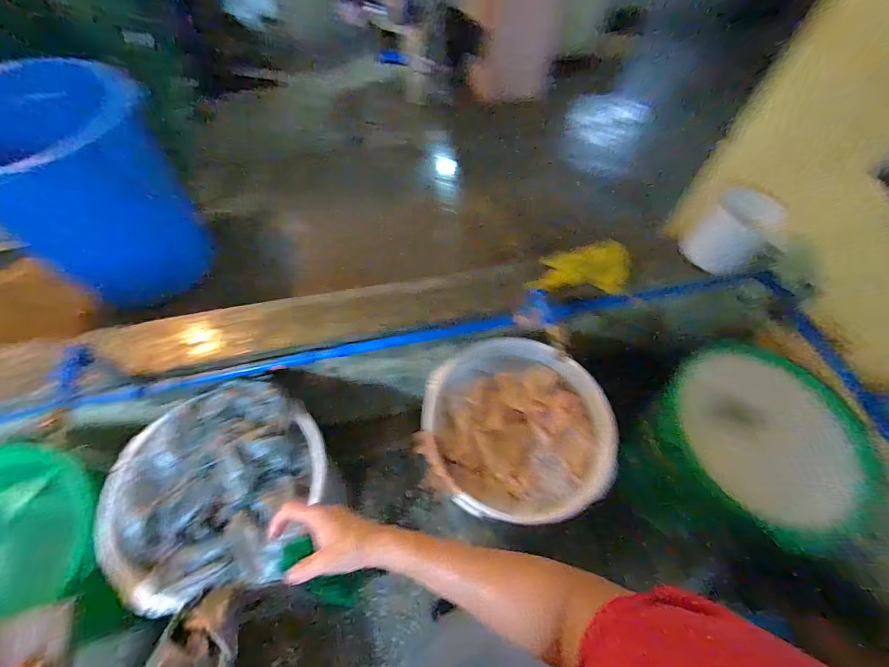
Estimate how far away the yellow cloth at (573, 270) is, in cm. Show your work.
Edge pixels: (540, 261), (630, 265)
Physical size ≈ 24.1 cm
Apparent size = sqrt((630 - 540)^2 + (265 - 261)^2) = 90 px
Focal length ≈ 380 px
Depth = focal length * physical size / apparent size = 380 * 24.1 / 90 = 101.8 cm
